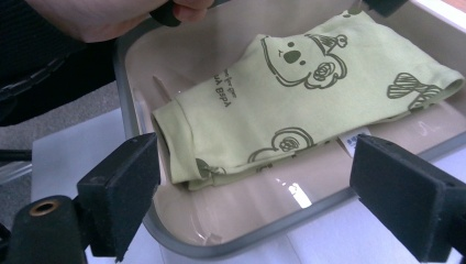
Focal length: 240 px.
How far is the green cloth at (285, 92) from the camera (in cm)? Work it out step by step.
Actual size ≈ 22.6 cm
Opposite edges: (165, 139), (412, 45)
Apparent size = √((412 − 165)² + (139 − 45)²) = 264 px
Distance from the camera = focal length × actual size ÷ apparent size = 240 × 22.6 ÷ 264 = 20.5 cm
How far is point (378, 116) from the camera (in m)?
0.18
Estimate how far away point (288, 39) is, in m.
0.23
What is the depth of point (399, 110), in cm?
18.0
